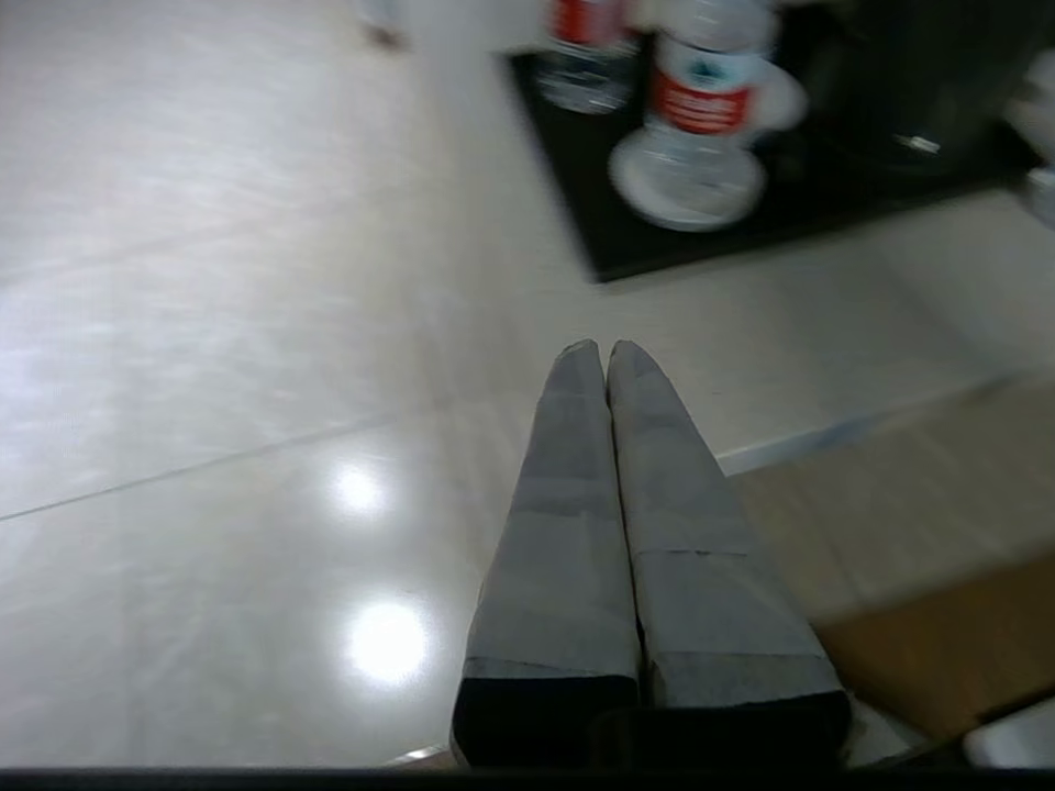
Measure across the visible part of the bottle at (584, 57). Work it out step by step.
Real size ≈ 7.4 cm
Edge pixels: (540, 57), (635, 57)
Size in the image = 635 - 540 = 95 px
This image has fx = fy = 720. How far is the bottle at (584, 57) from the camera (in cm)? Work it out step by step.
Depth = focal length * real size / size in the image = 720 * 7.4 / 95 = 56.1 cm
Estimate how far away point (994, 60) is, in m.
0.463
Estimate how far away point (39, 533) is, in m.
1.298
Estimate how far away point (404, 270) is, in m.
1.655
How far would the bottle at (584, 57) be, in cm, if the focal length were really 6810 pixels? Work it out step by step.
Depth = focal length * real size / size in the image = 6810 * 7.4 / 95 = 530.5 cm
